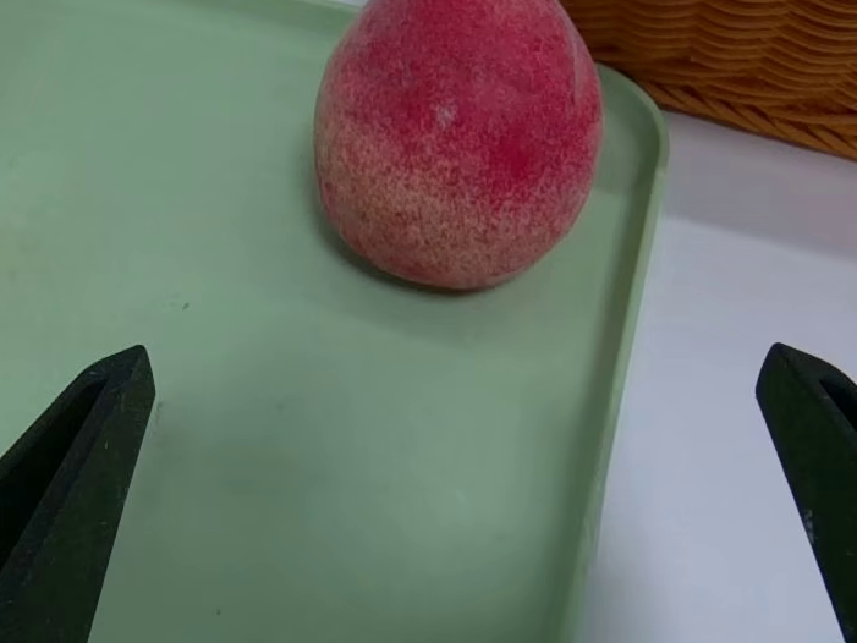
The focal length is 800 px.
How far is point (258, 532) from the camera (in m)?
0.184
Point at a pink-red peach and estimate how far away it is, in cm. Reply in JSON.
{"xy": [456, 122], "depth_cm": 16.6}
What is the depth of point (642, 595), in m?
0.181
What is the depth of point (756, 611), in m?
0.179
